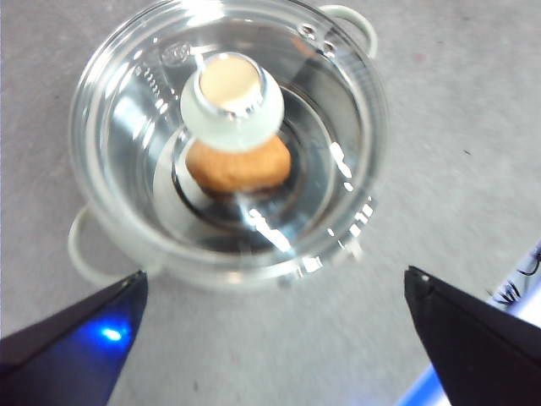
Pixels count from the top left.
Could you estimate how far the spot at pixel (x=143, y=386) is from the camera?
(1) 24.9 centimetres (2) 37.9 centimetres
(2)
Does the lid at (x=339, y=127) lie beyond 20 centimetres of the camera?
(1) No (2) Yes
(2)
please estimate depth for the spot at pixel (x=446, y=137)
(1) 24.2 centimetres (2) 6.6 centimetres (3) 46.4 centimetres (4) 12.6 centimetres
(3)
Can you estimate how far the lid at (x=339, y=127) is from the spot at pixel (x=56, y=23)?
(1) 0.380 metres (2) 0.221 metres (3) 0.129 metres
(1)
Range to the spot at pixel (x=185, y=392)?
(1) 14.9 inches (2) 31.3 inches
(1)
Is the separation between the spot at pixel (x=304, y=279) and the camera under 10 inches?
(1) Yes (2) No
(2)
